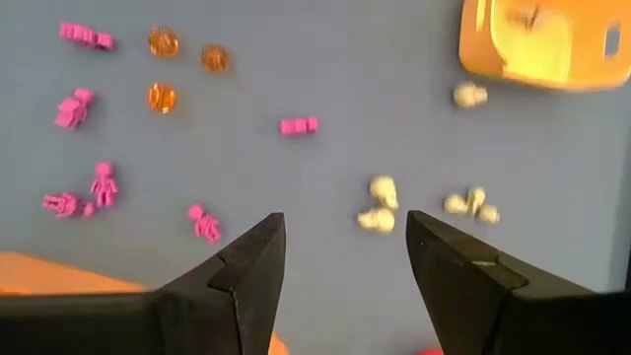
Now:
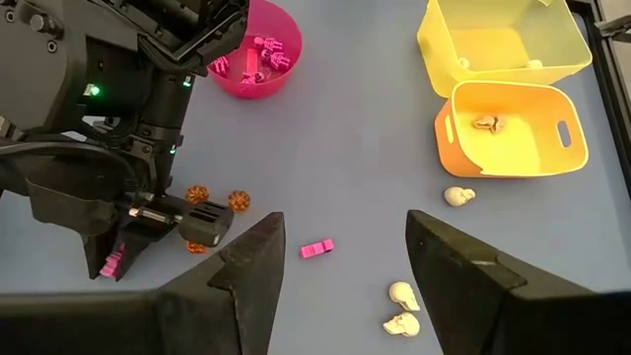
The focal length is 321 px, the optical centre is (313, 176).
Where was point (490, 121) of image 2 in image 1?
[528, 14]
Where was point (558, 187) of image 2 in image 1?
[578, 106]
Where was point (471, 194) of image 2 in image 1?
[483, 96]
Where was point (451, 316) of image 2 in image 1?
on the gripper
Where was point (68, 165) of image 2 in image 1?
moved
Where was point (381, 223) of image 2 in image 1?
[375, 111]
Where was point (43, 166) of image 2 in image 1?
moved
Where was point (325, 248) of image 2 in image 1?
[308, 128]
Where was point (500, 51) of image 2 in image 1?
out of view
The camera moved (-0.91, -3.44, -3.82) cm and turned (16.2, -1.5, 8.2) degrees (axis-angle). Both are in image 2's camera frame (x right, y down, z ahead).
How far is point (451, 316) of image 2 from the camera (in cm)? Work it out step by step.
In image 1: it moves with the camera, so can't triangulate
Depth ≈ 7.9 cm
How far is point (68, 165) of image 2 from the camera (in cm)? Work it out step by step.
In image 1: it moved, so can't triangulate
Depth ≈ 19.7 cm
